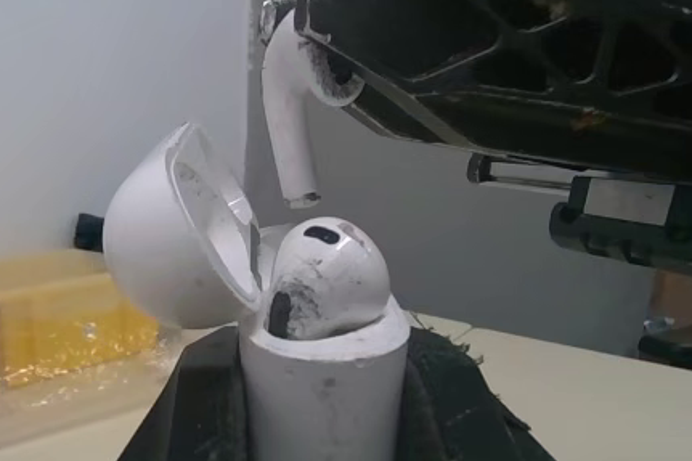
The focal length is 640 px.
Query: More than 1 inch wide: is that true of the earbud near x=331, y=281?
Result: no
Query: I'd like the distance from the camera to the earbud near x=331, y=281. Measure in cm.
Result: about 7.1 centimeters
